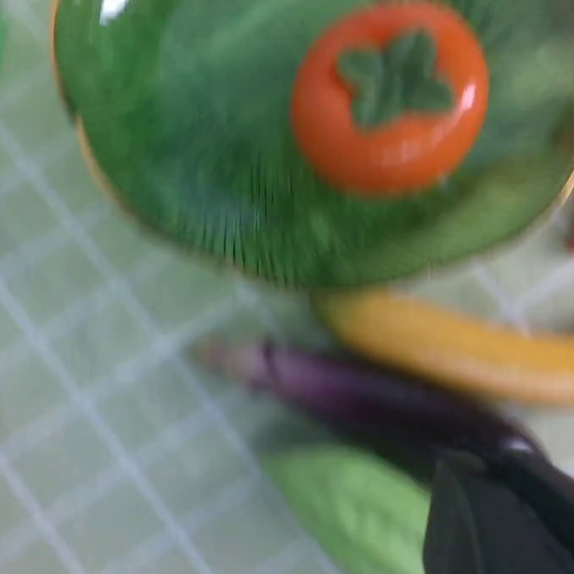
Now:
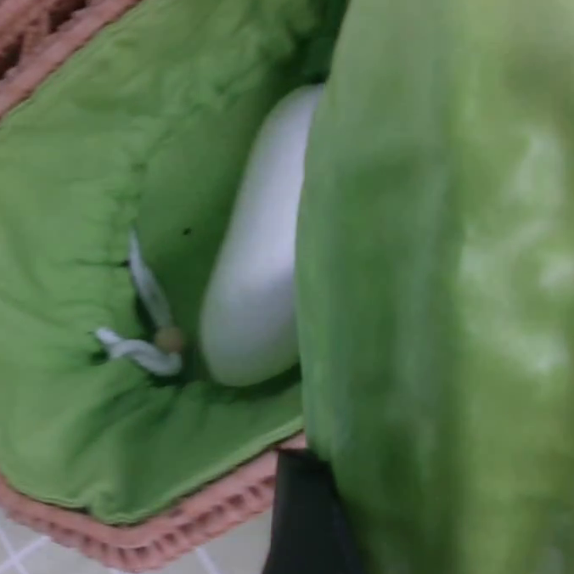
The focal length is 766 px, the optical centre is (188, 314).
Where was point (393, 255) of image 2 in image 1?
moved
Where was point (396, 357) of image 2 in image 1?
moved
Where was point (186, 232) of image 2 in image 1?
out of view
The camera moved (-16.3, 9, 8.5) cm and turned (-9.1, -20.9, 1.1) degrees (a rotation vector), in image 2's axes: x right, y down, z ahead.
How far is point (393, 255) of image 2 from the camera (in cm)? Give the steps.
In image 1: it moved, so can't triangulate
Depth ≈ 8.6 cm
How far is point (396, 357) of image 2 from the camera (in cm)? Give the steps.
In image 1: it moved, so can't triangulate
Depth ≈ 8.7 cm
